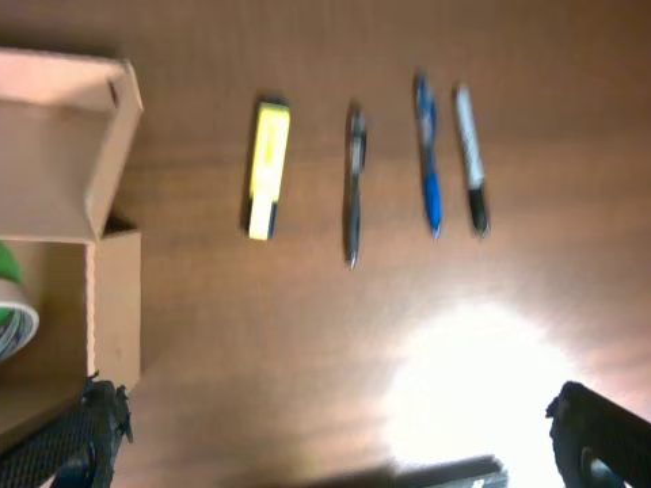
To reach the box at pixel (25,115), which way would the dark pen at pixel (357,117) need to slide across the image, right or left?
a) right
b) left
b) left
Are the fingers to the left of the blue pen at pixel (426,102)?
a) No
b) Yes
b) Yes
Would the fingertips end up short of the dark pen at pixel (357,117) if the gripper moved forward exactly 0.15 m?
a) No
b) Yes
b) Yes
